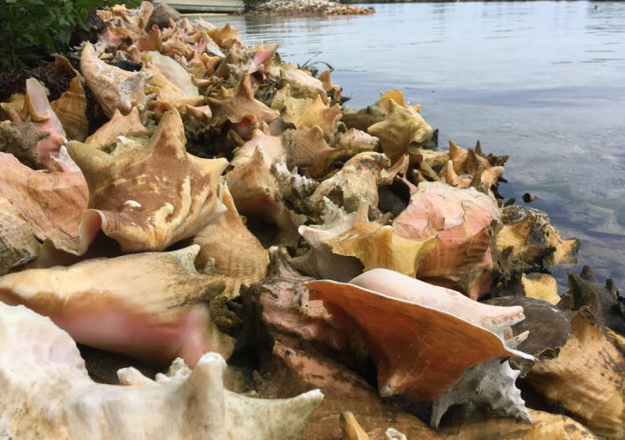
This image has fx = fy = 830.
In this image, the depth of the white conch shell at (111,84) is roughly 61.2 in.
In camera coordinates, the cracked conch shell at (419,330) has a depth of 33.3 in.
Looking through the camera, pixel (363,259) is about 39.5 in away.
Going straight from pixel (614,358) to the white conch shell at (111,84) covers 39.9 in.
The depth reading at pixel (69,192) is 42.3 in.
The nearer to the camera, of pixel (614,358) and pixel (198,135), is pixel (614,358).
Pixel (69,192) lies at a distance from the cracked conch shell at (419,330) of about 19.8 in.
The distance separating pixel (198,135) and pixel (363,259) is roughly 27.6 in.
